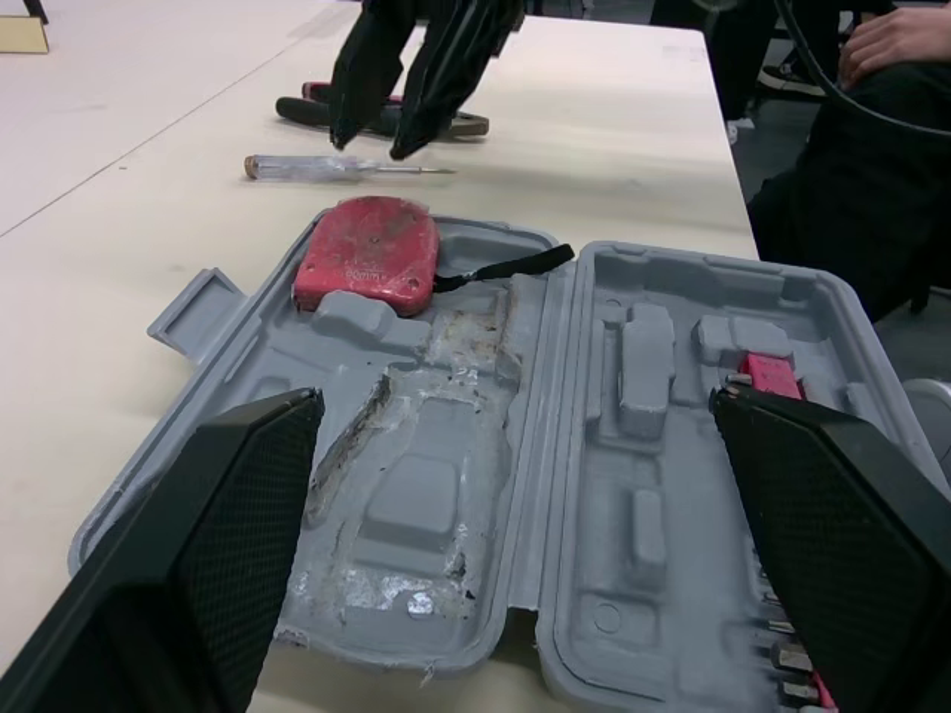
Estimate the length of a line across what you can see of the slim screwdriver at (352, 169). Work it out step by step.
Real span ≈ 13.0 cm
Opposite edges: (245, 167), (453, 171)
Span in pixels = √((453 - 245)² + (171 - 167)²) = 208 px
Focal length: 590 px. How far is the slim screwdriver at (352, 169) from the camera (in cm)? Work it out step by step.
Depth = focal length · real span / span in pixels = 590 · 13.0 / 208 = 36.9 cm
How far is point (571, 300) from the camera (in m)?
0.248
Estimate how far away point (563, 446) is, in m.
0.189
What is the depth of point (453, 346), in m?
0.240
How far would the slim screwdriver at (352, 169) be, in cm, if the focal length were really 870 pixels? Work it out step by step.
Depth = focal length · real span / span in pixels = 870 · 13.0 / 208 = 54.4 cm
